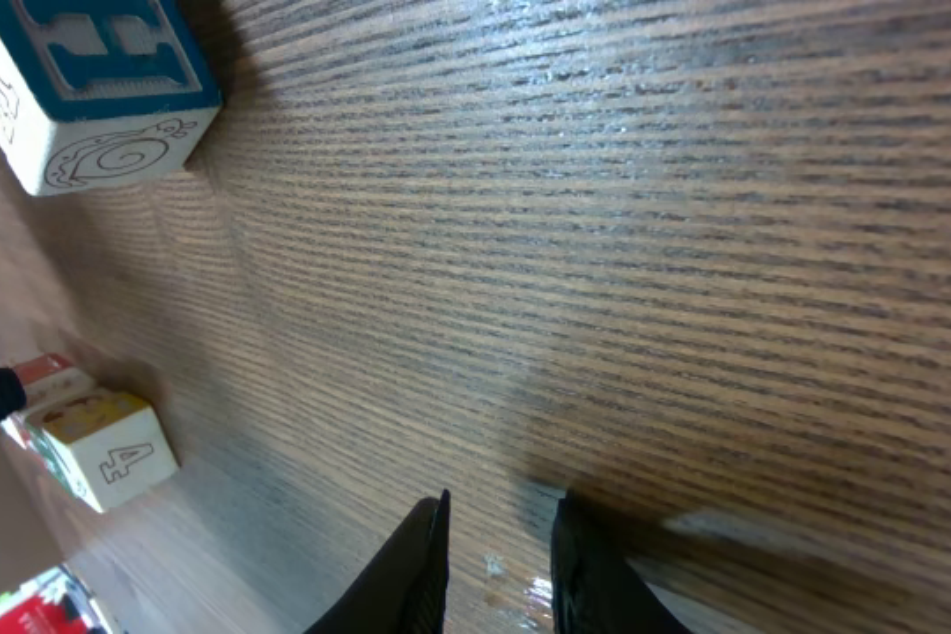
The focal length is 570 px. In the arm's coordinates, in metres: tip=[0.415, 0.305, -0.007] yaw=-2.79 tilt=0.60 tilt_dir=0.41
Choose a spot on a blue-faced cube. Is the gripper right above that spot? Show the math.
Blue-faced cube: pixel (83, 76)
Where the gripper would land: (527, 497)
Error right in the picture ≈ -0.073 m
Error up in the picture ≈ 0.067 m
Picture right, in the arm's axes = (cos(yaw), sin(yaw)) = (cos(-2.79), sin(-2.79)) = (-0.939, -0.344)
Picture up, in the arm's axes = (-sin(yaw), cos(yaw)) = (0.344, -0.939)
Move = error right * picture right + error up * picture up = -0.073 * (-0.939, -0.344) + 0.067 * (0.344, -0.939) = (0.092, -0.038) m
Target = tip + move = (0.415, 0.305) + (0.092, -0.038) = (0.507, 0.267) m
Length of the move = sqrt(0.092^2 + (-0.038)^2) = 0.100 m
Lined up (within 0.02 m)? 0.100 >= 0.02, so no
